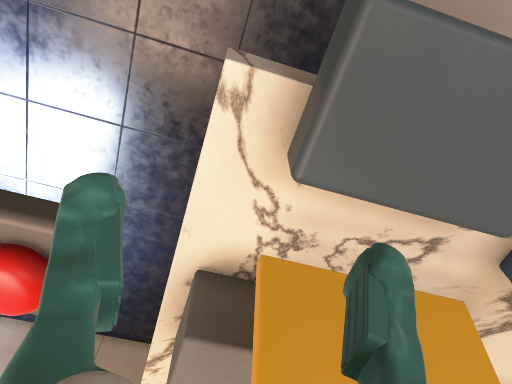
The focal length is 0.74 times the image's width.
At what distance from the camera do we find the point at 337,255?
39.2 cm

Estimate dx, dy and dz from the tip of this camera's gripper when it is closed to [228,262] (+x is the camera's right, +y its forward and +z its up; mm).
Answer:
(-24, 273, -59)

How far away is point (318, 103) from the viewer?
26.8 centimetres

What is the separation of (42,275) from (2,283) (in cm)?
2.9

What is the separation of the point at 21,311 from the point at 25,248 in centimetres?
5.5

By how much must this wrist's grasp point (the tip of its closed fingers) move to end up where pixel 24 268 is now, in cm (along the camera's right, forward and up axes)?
(-18.7, 19.3, -4.9)

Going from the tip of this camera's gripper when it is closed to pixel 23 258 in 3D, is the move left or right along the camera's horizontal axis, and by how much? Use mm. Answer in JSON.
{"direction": "left", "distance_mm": 189}

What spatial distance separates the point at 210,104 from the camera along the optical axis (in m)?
1.229

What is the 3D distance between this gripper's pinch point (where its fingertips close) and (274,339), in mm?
173

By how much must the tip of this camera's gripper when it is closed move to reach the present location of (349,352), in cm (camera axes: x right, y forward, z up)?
(2.7, -2.7, -2.6)

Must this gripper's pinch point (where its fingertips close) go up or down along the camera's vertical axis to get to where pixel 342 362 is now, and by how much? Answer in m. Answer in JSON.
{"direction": "down", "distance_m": 0.029}

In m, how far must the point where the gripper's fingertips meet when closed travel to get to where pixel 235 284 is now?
0.282

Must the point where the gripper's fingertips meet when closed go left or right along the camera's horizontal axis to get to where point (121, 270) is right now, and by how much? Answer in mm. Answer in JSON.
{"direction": "left", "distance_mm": 26}

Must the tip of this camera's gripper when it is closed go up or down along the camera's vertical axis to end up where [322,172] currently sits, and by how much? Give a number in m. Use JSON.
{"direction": "up", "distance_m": 0.029}

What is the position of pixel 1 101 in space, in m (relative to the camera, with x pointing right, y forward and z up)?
(-0.807, 1.214, 0.287)

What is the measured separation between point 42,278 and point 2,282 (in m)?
0.028

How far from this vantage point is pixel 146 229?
147.4 centimetres

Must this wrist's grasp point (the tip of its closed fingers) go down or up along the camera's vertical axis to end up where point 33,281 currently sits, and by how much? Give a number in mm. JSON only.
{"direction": "down", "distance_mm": 60}

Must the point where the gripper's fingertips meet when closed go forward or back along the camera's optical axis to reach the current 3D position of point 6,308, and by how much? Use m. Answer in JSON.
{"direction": "forward", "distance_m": 0.204}

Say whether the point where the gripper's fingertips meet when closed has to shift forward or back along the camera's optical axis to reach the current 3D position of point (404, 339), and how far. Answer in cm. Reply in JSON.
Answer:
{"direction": "back", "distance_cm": 2.9}
